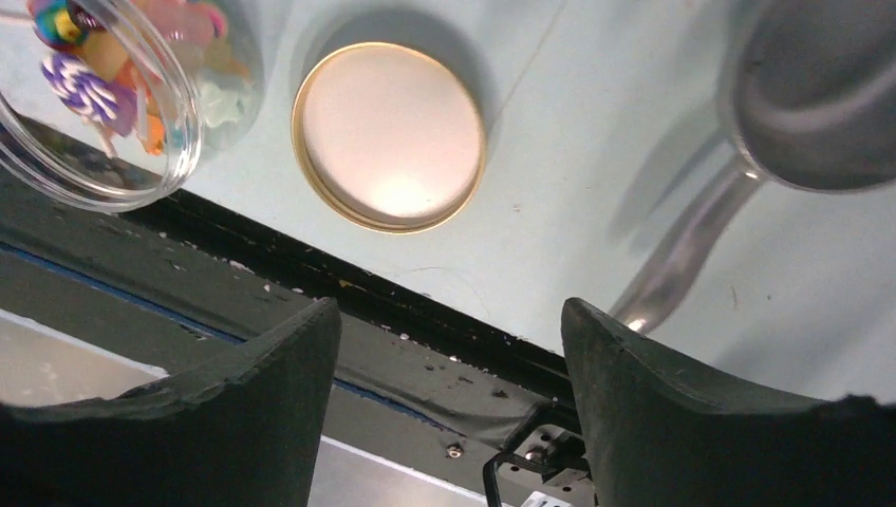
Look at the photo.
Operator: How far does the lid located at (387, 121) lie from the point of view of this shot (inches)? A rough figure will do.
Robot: 8 in
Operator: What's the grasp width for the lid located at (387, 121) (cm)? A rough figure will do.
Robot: 9 cm
